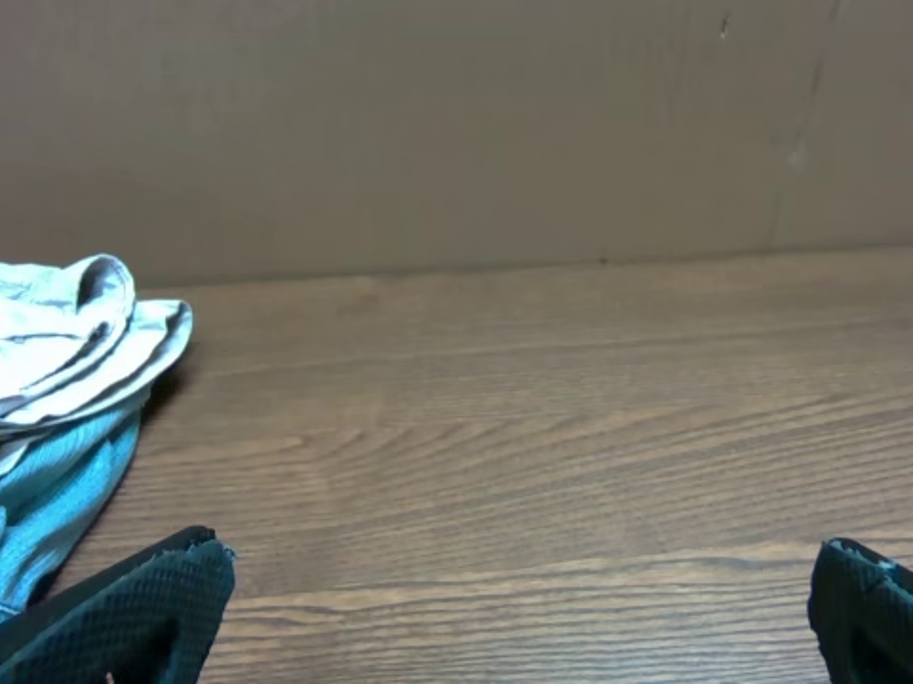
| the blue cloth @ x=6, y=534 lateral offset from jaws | Left: 23.2 cm |
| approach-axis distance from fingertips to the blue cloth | 13.8 cm |
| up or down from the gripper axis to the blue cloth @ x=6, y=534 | Down |
